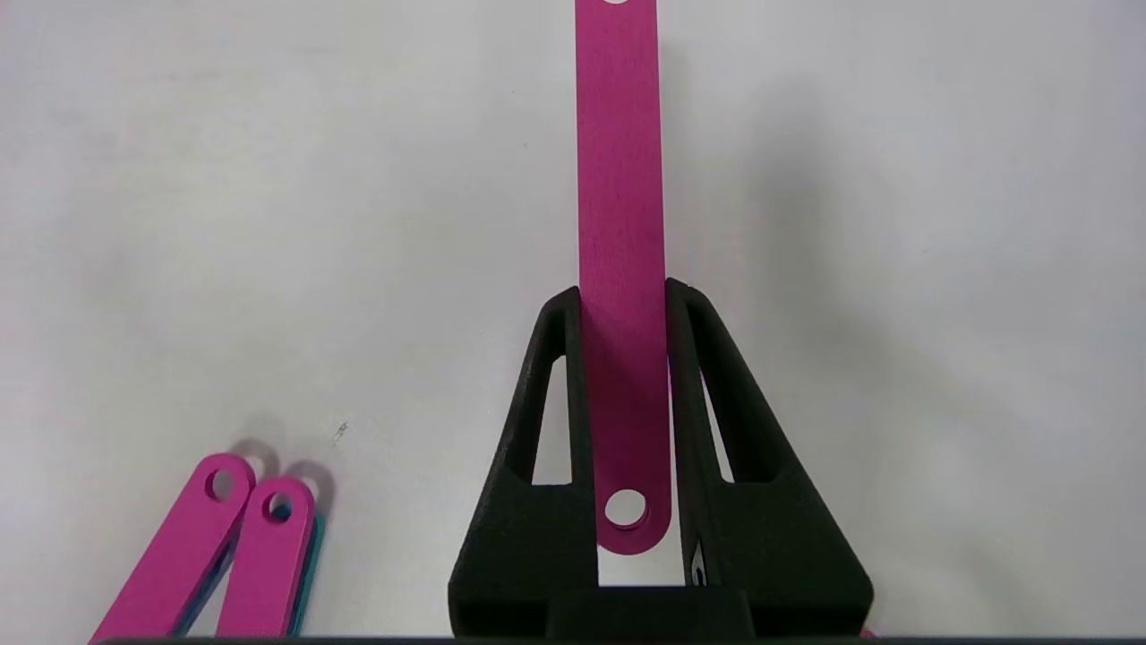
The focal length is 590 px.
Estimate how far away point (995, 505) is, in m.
0.164
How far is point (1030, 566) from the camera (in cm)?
16.1
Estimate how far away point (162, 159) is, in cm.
20.8
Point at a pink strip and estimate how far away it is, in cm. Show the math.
Pixel: (619, 81)
Endpoints: (580, 277), (664, 275)
Size in the image = √((664 − 580)² + (277 − 275)²) = 84 px
Real size ≈ 1.8 cm
Depth = focal length × real size ÷ size in the image = 590 × 1.8 ÷ 84 = 12.6 cm
